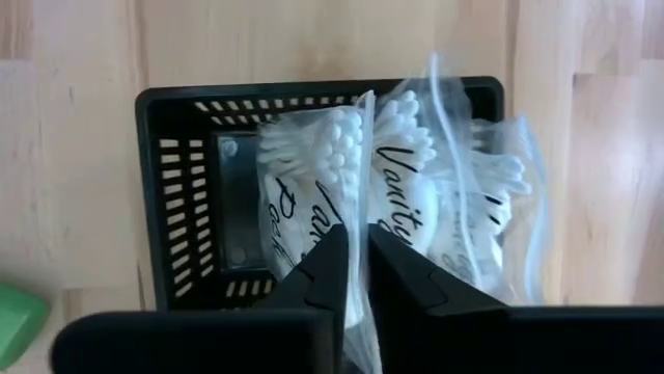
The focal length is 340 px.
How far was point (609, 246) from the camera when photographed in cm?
21.8

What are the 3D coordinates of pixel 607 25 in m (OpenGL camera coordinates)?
(0.169, 0.097, -0.204)

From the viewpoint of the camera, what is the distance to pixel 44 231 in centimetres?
18.9

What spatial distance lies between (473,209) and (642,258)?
0.584 feet

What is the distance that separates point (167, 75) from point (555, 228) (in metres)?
0.252

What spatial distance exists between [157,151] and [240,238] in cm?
7.3

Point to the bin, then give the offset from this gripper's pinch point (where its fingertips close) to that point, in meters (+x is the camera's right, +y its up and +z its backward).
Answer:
(177,197), offset (-0.082, 0.013, -0.049)

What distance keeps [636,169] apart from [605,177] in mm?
21

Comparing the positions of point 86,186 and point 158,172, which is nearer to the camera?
point 158,172

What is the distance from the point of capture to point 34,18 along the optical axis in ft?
0.586

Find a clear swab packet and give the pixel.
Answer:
[342, 178]

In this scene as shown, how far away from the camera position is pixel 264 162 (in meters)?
0.150

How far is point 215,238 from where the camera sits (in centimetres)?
19.4

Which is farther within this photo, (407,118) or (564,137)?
(564,137)

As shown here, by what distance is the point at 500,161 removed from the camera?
0.135 metres

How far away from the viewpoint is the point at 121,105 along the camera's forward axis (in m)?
0.186

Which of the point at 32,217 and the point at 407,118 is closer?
the point at 407,118

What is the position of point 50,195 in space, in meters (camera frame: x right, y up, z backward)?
(-0.157, -0.006, -0.188)

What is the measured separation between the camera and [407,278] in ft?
0.233
